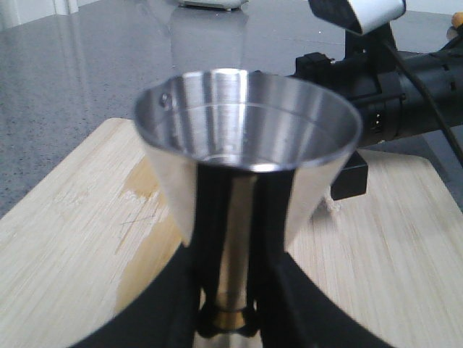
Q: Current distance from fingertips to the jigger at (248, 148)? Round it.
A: The jigger at (248, 148) is 0.04m away.
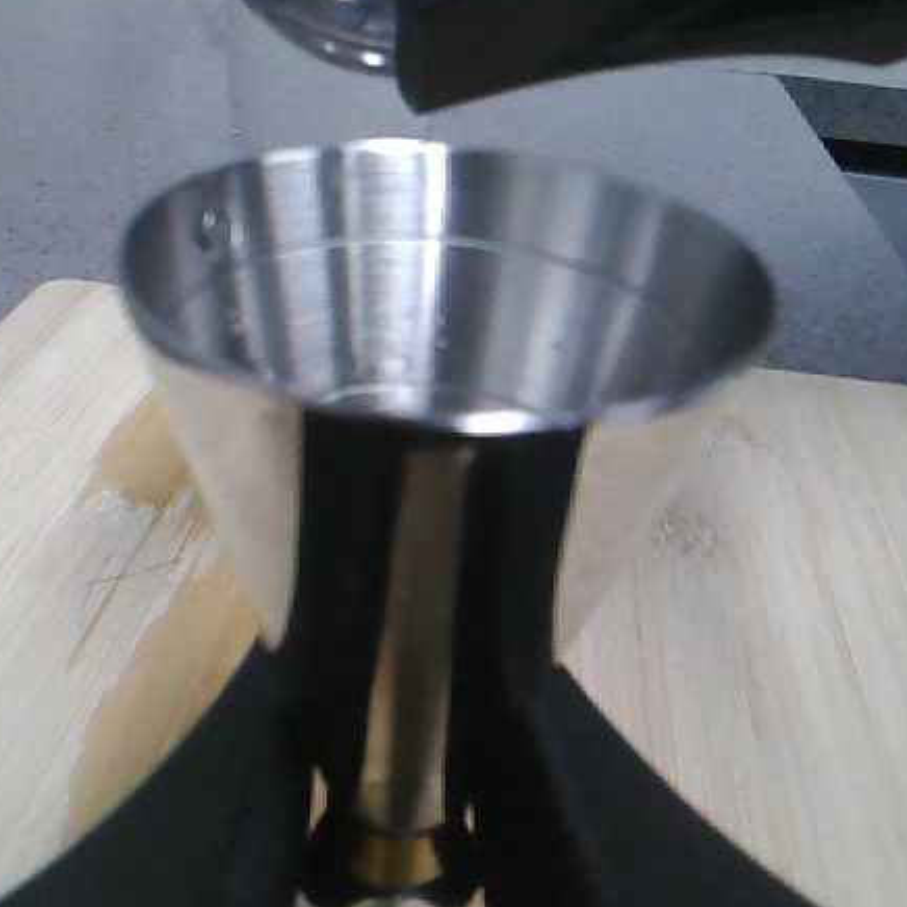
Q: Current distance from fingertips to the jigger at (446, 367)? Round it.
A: The jigger at (446, 367) is 0.04m away.
